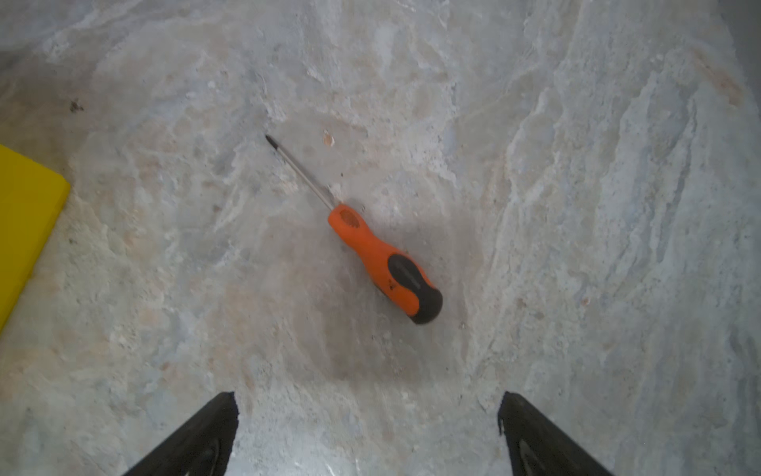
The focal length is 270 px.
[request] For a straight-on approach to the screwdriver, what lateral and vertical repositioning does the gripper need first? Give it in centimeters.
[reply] right: 2, up: 1
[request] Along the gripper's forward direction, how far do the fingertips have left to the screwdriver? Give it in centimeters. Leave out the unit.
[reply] 6
